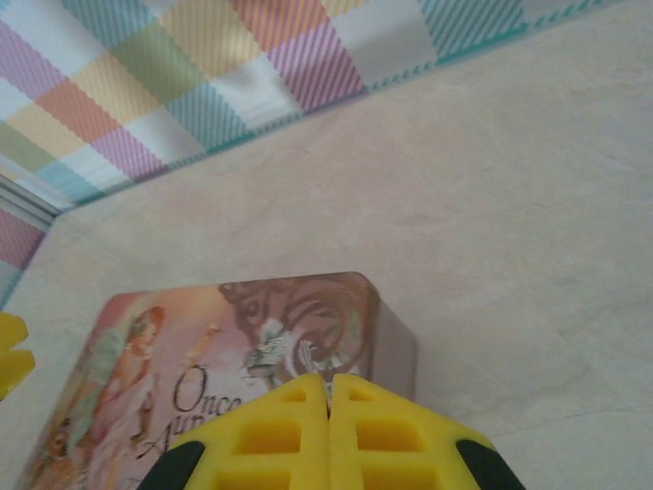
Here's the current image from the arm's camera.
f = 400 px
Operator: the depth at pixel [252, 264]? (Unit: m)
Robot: 0.396
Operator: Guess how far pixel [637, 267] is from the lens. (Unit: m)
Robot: 0.228
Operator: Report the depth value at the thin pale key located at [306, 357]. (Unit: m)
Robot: 0.205
